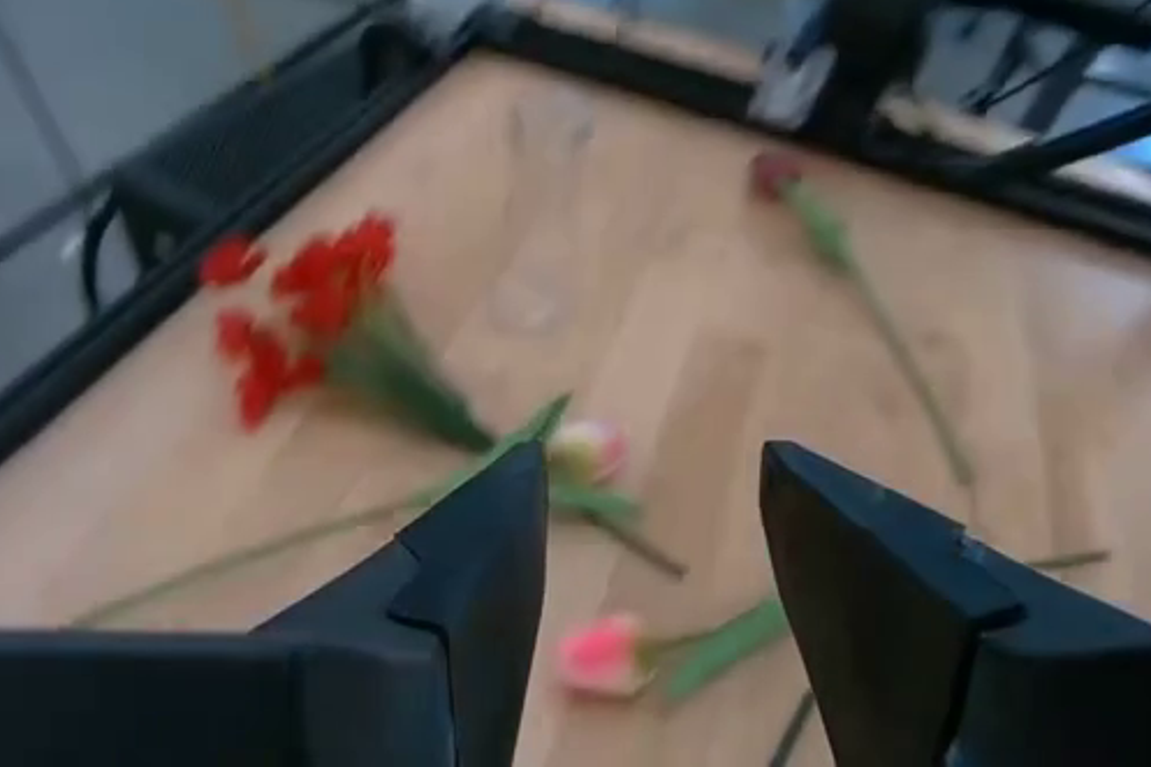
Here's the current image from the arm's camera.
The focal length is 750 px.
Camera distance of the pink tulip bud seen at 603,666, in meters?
0.320 m

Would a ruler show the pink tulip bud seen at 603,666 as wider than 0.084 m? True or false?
false

